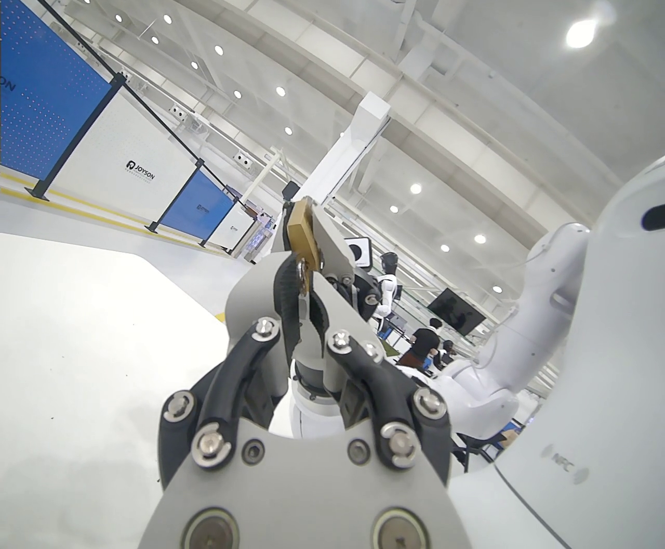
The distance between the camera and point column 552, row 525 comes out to 141 mm.
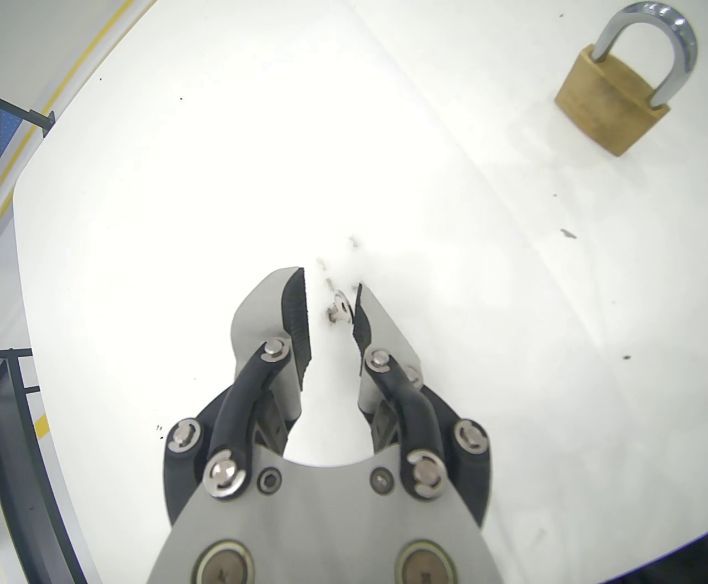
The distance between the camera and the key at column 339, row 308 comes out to 161 mm.
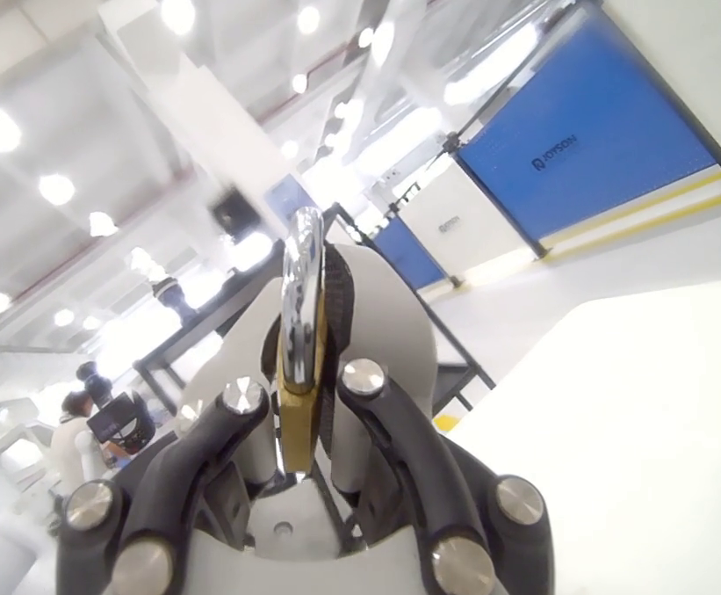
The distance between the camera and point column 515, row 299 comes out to 3124 mm.
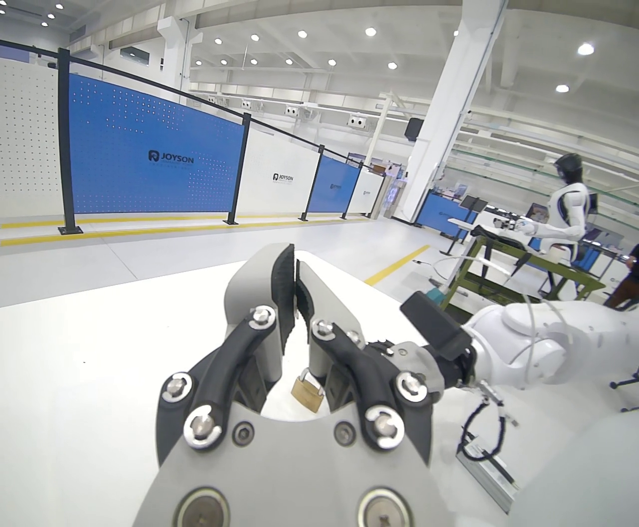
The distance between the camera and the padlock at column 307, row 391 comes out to 332 mm.
